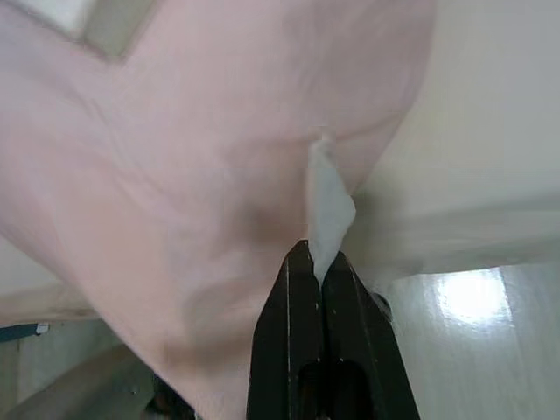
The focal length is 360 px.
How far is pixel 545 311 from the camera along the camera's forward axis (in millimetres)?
554

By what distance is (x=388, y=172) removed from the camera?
188 mm

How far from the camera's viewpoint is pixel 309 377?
65 millimetres

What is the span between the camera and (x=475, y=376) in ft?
1.86

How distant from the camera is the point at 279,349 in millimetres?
67

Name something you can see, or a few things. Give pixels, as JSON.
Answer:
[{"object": "white scrap", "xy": [330, 206]}]

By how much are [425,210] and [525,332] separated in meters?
0.51

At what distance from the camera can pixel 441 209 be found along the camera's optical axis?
7.67 inches

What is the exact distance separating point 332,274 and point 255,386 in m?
0.03

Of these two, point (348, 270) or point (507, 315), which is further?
point (507, 315)

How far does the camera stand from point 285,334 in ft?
0.23

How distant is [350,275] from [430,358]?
0.61 m

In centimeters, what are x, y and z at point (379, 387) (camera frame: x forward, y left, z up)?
(6.1, -1.7, -3.1)

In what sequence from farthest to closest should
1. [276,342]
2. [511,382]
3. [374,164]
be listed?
[511,382] → [374,164] → [276,342]

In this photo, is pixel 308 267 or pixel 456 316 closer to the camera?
pixel 308 267

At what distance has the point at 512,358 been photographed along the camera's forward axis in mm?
556

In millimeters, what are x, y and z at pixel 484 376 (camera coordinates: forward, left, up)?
(561, -324, -273)

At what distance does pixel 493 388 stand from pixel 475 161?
0.54m
